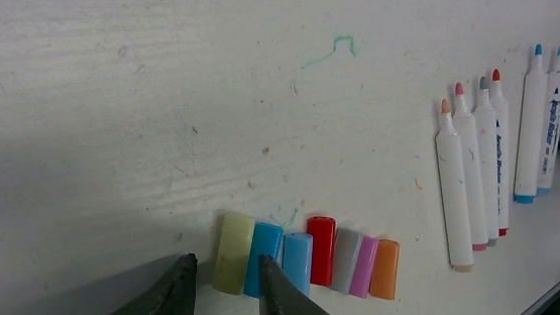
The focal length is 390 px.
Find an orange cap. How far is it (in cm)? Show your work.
Position in the image: (385, 264)
Endpoints: (381, 298), (387, 239)
Apparent size = sqrt((387 - 381)**2 + (298 - 239)**2) = 59 px
Real size ~ 3.2 cm
Distance = focal length * real size / apparent size = 390 * 3.2 / 59 = 21.2 cm
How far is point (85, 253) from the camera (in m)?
0.13
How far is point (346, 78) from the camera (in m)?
0.18
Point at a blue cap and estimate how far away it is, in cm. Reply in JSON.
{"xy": [521, 198], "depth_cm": 28.9}
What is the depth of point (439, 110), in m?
0.23
